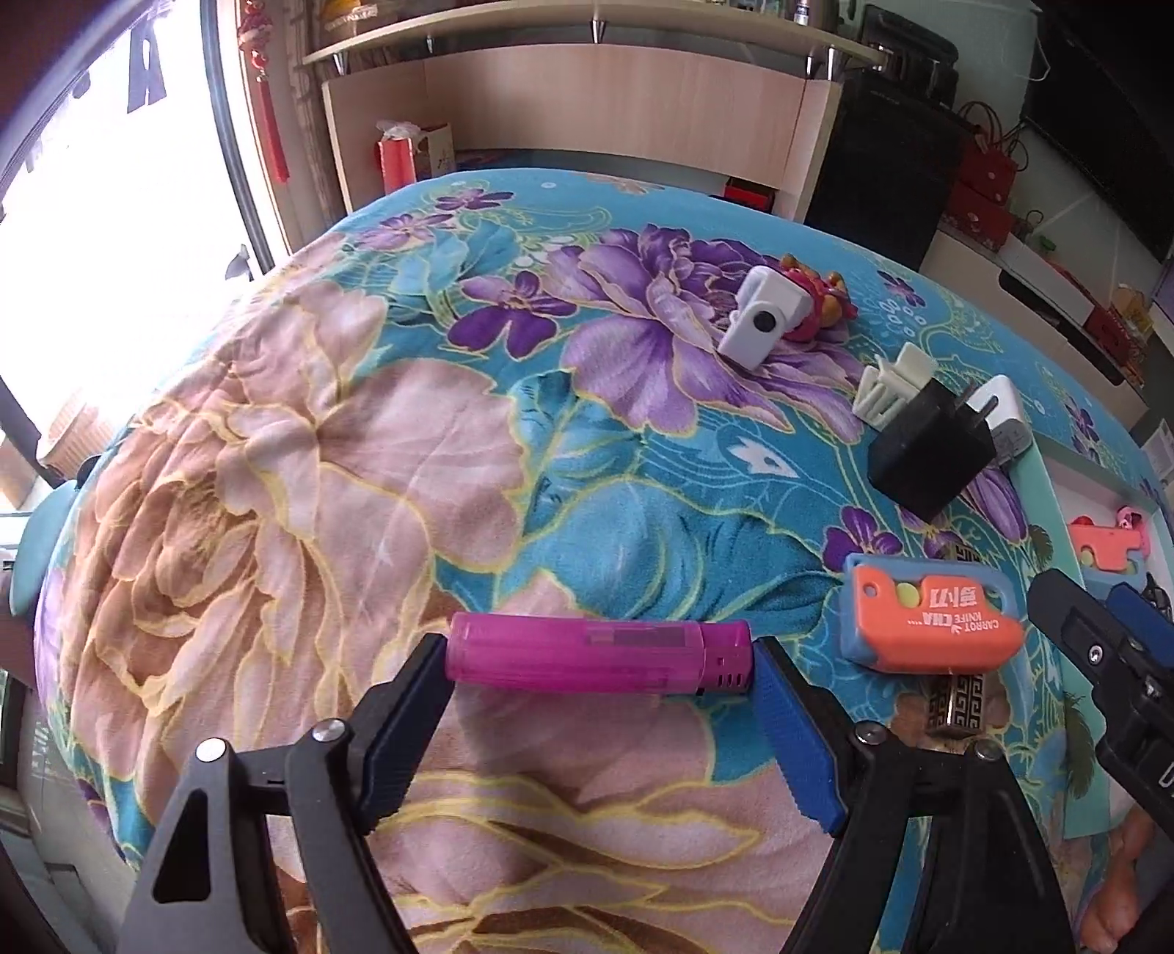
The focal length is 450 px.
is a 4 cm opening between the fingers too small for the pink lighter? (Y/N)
N

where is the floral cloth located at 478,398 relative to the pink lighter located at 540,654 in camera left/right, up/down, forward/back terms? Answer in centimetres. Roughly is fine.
left: 4, up: 8 and forward: 7

